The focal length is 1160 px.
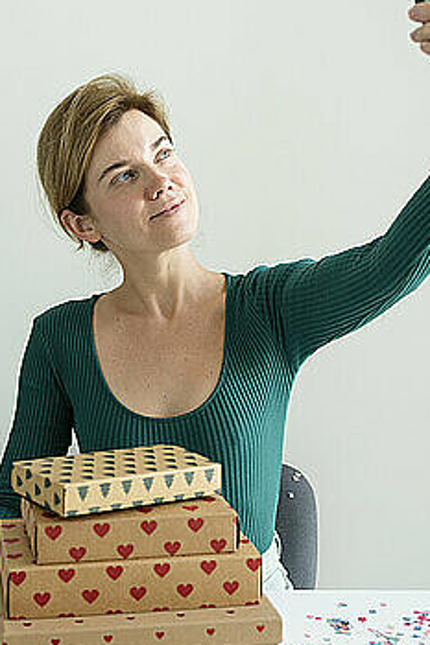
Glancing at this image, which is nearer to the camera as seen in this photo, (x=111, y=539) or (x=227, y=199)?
(x=111, y=539)

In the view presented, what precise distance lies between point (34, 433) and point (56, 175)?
17.0 inches

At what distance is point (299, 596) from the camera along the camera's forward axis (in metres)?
1.59

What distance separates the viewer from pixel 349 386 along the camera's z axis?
2.78 m

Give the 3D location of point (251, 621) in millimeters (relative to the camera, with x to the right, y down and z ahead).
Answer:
(39, 320, 1246)

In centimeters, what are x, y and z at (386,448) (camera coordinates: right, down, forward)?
(41, 30, 281)

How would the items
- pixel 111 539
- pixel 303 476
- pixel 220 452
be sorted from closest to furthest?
1. pixel 111 539
2. pixel 220 452
3. pixel 303 476

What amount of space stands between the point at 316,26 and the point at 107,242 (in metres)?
1.06

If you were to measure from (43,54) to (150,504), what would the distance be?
5.43 ft

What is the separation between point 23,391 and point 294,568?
0.72 metres

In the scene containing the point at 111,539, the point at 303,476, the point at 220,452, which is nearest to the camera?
the point at 111,539

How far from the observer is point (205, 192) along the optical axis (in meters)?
2.71

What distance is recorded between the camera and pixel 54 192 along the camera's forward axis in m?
1.92

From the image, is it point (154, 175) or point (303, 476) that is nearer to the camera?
point (154, 175)

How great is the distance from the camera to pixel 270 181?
2722mm

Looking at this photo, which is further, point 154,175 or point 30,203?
point 30,203

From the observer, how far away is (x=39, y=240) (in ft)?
8.89

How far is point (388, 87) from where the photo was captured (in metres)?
2.72

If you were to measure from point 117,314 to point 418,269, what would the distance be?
60 cm

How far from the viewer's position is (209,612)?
1262 millimetres

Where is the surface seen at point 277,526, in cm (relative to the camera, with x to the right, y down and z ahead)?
(13, 41, 236)

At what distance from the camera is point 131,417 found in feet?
5.81

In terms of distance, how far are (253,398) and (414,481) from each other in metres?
1.16
